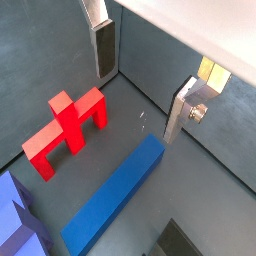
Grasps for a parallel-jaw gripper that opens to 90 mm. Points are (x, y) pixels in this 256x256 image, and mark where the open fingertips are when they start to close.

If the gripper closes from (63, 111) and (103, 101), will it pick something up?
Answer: No

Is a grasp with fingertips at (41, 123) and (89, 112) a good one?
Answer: Yes

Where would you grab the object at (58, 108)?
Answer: [[42, 122], [88, 120]]

